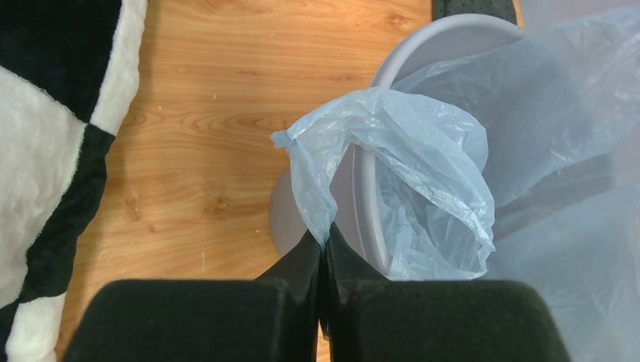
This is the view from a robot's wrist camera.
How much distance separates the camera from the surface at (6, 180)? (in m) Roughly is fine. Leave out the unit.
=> 0.20
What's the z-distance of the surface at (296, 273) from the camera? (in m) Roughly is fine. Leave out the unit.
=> 0.09
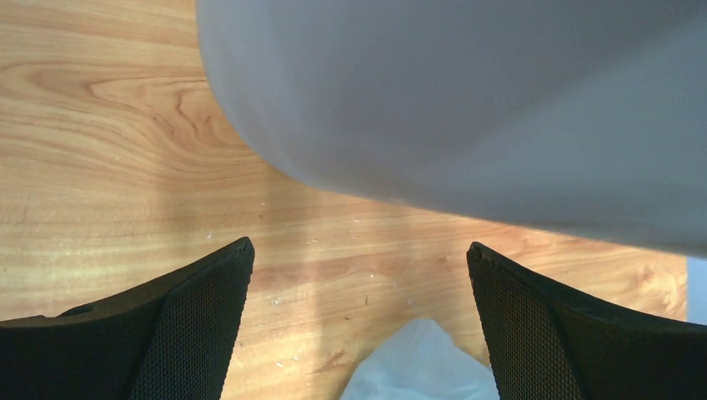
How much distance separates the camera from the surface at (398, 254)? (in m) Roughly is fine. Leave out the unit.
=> 0.26
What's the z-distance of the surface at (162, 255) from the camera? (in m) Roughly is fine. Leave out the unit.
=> 0.19
